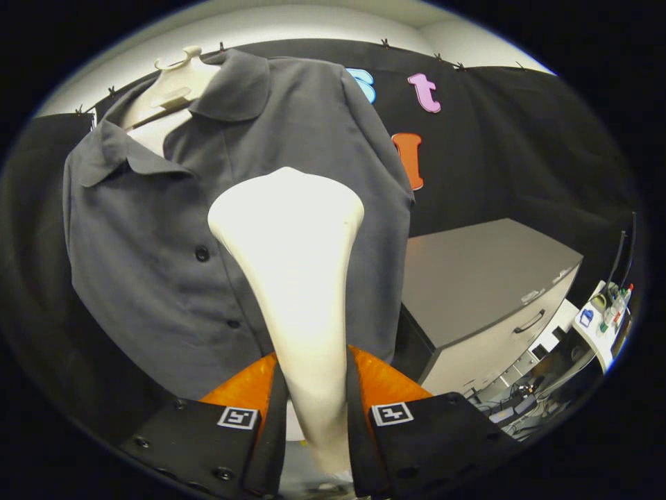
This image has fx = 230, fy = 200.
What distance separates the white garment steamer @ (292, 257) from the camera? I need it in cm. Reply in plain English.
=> Seen from the camera, the white garment steamer @ (292, 257) lies at a depth of 11.3 cm.
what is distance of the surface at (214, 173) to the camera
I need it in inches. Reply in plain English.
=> The surface at (214, 173) lies at roughly 7.9 in from the camera.
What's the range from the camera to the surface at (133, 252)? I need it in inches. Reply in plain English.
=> Looking through the camera, the surface at (133, 252) is about 7.7 in away.
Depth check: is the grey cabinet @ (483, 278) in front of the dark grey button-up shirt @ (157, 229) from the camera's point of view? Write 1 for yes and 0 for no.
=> 0
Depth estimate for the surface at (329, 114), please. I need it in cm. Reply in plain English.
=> The distance between the lens and the surface at (329, 114) is 21.7 cm.
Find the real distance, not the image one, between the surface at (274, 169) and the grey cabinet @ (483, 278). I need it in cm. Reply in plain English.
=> In the real scene, the surface at (274, 169) and the grey cabinet @ (483, 278) are separated by 41.7 cm, point to point.
